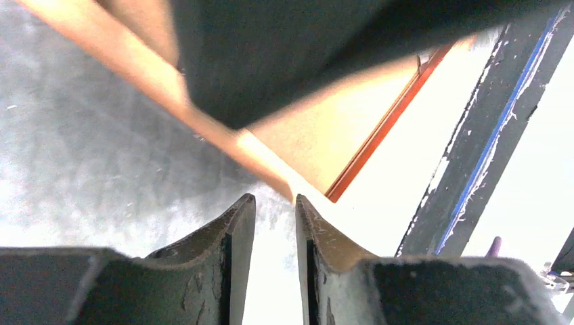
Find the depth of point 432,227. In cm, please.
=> Around 28 cm.
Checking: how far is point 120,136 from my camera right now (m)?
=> Around 0.12 m.
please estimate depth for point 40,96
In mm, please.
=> Around 105 mm.
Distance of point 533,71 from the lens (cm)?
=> Around 28 cm.
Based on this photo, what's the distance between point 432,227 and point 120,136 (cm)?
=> Around 27 cm.
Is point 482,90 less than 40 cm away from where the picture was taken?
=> Yes.
